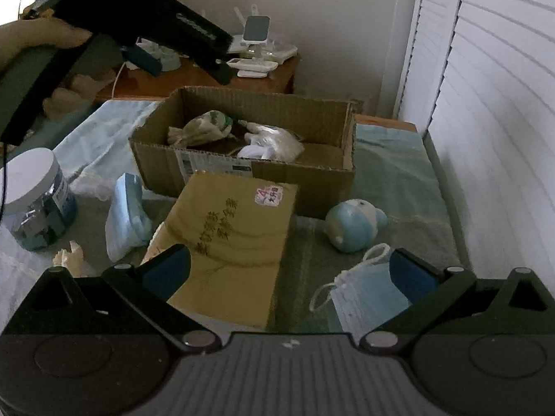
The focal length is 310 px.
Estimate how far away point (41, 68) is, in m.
0.12
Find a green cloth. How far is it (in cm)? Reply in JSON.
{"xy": [401, 178], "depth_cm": 35.4}
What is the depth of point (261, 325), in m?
0.16
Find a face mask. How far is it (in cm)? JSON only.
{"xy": [366, 297], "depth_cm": 17.3}
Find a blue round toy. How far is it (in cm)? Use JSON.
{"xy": [354, 225], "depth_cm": 25.1}
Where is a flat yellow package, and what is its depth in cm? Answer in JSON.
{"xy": [235, 246], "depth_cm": 20.3}
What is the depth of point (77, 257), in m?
0.22
